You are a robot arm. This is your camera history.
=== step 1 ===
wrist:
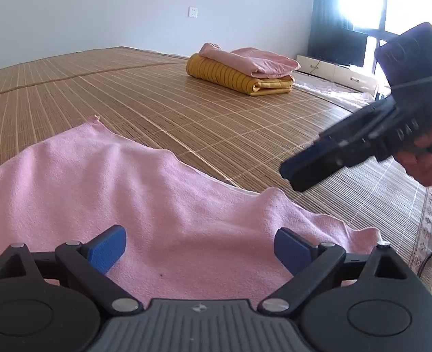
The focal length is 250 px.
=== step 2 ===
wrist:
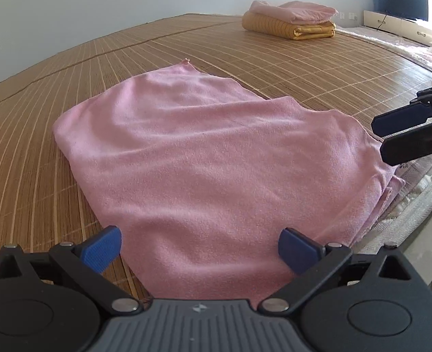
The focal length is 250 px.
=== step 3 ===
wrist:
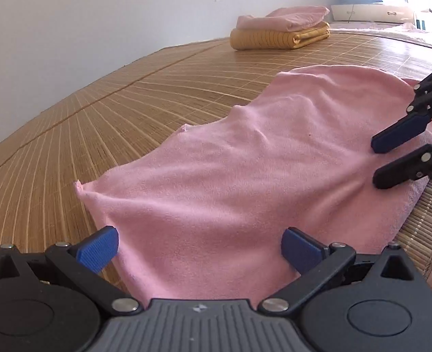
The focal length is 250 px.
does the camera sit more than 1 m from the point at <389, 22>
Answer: yes
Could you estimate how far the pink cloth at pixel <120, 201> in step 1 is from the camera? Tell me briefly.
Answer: I'd say 0.193 m.
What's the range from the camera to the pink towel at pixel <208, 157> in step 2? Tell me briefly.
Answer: About 0.211 m from the camera.
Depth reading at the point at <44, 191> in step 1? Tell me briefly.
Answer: Estimated at 0.178 m.
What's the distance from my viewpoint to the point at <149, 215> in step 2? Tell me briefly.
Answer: Close to 0.166 m.
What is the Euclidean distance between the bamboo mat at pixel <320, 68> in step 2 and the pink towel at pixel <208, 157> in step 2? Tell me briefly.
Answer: I'd say 0.319 m.
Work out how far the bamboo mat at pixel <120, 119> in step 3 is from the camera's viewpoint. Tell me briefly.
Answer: That's 0.455 m.
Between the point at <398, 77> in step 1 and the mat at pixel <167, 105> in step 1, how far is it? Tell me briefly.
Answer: Looks like 0.366 m.
